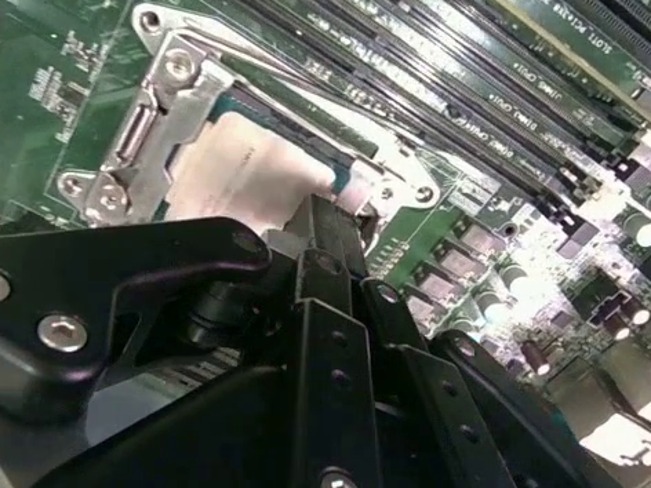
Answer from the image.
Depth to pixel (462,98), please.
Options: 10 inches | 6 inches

6 inches

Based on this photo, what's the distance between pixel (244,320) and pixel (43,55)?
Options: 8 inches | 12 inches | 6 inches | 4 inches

4 inches

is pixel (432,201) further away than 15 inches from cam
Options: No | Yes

No

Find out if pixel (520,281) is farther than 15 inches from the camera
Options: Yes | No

No

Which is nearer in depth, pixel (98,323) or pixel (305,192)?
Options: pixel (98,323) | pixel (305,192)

pixel (98,323)

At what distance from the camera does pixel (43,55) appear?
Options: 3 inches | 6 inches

6 inches

